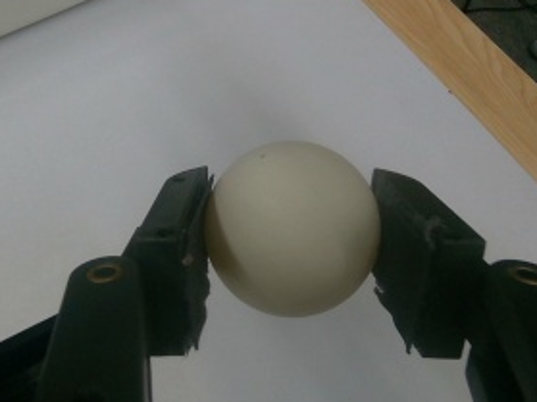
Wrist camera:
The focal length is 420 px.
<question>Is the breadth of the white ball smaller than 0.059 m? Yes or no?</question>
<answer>Yes.</answer>
